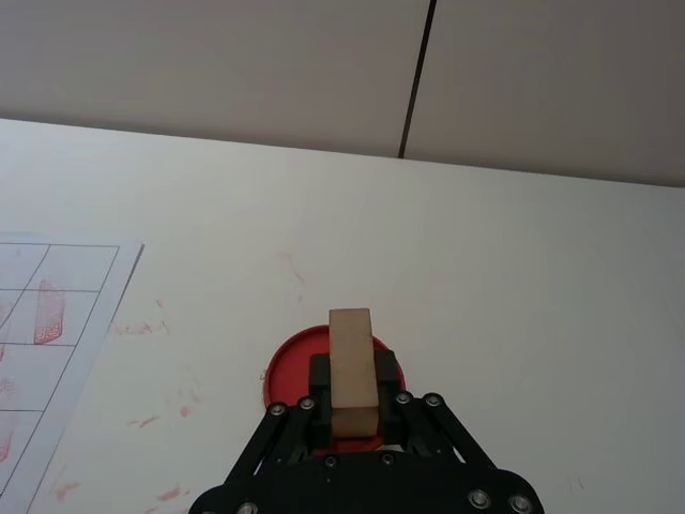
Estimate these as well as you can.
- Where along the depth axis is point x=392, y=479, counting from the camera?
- 0.102 m
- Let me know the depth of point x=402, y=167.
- 0.325 m
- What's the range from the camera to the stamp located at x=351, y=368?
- 0.159 m
